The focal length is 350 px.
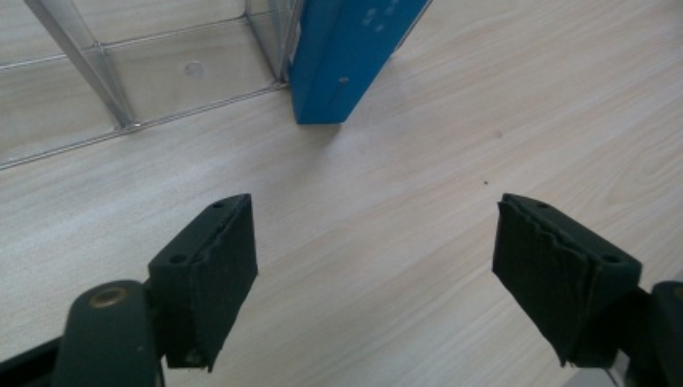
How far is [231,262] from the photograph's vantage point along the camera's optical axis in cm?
8.2

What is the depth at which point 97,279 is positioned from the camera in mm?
151

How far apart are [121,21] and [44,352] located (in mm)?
178

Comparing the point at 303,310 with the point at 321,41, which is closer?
the point at 321,41

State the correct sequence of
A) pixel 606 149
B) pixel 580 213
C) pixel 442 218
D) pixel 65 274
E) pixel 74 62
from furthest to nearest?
pixel 606 149
pixel 580 213
pixel 442 218
pixel 65 274
pixel 74 62

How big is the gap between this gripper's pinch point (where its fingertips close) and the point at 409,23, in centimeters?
6.7

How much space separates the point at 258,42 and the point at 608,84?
276 millimetres

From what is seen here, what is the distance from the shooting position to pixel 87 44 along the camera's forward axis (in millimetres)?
168

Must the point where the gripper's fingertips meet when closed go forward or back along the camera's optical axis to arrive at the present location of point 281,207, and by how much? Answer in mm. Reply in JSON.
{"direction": "forward", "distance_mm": 68}

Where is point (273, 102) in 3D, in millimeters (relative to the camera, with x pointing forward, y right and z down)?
(193, -38, -50)

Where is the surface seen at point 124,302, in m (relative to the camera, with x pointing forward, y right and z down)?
(0.062, -0.039, 0.019)

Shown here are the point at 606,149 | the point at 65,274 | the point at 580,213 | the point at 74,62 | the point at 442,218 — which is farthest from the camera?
the point at 606,149

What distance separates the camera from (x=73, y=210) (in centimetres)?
15.4

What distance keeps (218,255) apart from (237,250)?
0.011 m

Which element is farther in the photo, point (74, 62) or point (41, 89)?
point (41, 89)

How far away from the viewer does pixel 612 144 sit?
0.879 feet

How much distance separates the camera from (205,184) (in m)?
0.173

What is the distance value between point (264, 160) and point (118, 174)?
2.69 inches

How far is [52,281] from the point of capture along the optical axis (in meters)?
0.147

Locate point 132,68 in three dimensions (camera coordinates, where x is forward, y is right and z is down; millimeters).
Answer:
(174, -105, -63)

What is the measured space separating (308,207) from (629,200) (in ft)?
0.800

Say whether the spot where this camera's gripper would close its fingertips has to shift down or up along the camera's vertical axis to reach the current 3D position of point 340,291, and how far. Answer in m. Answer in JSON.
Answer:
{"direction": "down", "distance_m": 0.043}

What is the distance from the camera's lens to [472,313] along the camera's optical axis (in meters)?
0.201

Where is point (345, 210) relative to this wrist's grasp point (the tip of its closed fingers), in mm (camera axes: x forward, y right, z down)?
(78, -8, 2)

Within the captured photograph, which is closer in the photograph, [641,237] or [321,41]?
[321,41]

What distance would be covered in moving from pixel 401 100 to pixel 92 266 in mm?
184

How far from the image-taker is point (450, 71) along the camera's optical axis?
0.234m
